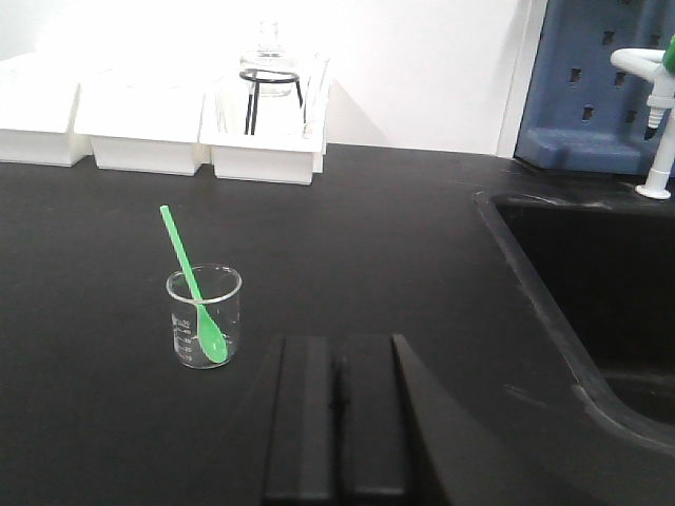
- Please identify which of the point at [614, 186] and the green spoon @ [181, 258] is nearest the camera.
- The green spoon @ [181, 258]
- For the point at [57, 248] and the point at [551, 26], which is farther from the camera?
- The point at [551, 26]
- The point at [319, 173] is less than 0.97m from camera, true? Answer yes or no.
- Yes
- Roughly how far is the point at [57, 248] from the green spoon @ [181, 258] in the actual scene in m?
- Around 0.202m
